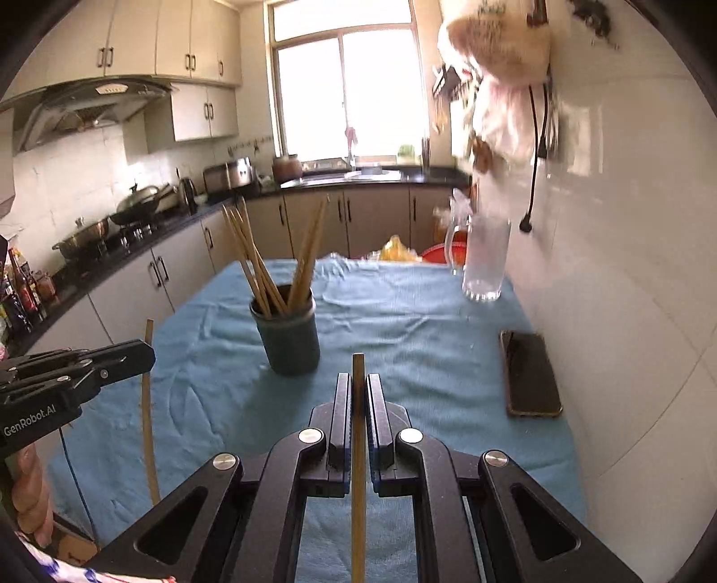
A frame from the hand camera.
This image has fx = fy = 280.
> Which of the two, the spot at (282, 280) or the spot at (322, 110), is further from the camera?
The spot at (322, 110), I'd say.
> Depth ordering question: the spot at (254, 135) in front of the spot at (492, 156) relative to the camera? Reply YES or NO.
NO.
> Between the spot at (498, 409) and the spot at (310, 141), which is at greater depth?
The spot at (310, 141) is farther.
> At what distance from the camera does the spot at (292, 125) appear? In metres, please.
It's about 1.81 meters away.
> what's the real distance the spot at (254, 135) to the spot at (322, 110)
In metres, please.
It's about 0.58 meters.
